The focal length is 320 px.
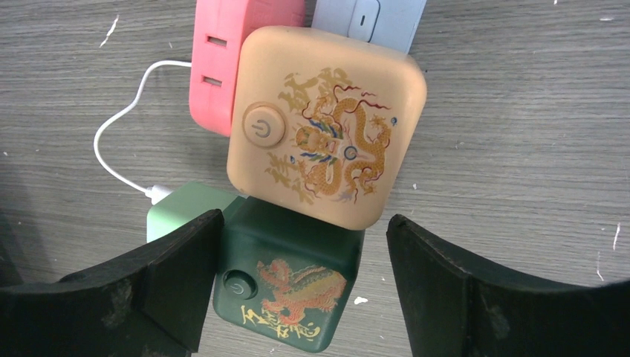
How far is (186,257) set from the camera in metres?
0.110

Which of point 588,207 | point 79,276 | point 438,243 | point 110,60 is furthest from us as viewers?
point 110,60

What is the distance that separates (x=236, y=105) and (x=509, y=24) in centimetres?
13.0

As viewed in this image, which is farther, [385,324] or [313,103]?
[385,324]

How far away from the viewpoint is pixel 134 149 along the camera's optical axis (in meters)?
0.227

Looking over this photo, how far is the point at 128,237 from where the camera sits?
0.267 metres

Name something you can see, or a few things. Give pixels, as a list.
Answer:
- short white cable [105, 164]

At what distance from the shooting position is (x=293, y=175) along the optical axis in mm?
105

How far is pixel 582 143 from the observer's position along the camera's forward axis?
0.157 metres

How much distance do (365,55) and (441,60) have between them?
3.52 inches

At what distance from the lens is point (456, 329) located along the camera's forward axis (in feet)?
0.257

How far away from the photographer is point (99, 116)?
0.728ft

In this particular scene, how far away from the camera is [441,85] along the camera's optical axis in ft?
0.531

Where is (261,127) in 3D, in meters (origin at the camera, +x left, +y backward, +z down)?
(0.016, -0.100, -0.017)

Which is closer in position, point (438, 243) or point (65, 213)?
point (438, 243)

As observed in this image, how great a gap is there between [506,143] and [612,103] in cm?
4.5

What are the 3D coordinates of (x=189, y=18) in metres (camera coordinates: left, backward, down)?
(0.068, -0.179, -0.092)

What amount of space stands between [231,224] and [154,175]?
136mm
